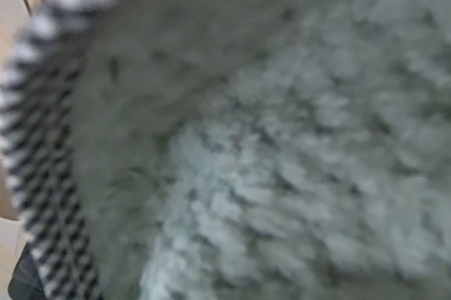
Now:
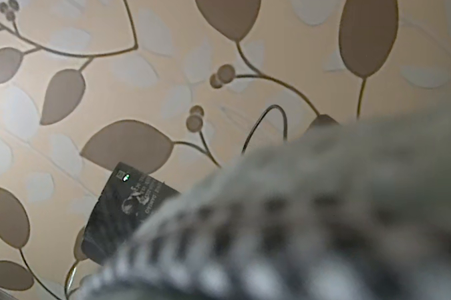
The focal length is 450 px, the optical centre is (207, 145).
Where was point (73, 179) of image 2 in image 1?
out of view
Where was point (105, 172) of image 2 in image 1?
out of view
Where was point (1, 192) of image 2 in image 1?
out of view
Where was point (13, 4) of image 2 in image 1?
out of view
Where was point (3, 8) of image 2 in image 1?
out of view
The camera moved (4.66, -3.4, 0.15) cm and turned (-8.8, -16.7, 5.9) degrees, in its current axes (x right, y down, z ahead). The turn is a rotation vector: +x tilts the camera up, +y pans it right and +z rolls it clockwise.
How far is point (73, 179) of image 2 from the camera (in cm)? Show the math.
Same point in image 1: out of view, so can't triangulate
Depth by eye ≈ 78.7 cm
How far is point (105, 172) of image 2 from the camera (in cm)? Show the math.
Same point in image 1: out of view, so can't triangulate
Depth by eye ≈ 77.4 cm
